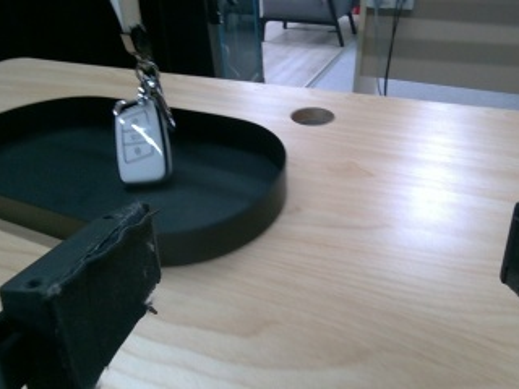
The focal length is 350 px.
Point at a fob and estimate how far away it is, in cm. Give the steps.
Position in the image: (143, 146)
Edge pixels: (136, 100), (147, 182)
Size in pixels = √((147 − 136)² + (182 − 100)²) = 83 px
Actual size ≈ 6.6 cm
Depth = focal length × actual size ÷ size in pixels = 350 × 6.6 ÷ 83 = 27.8 cm
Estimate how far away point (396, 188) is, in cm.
28.7
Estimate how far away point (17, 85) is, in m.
0.487
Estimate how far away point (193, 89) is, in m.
0.467
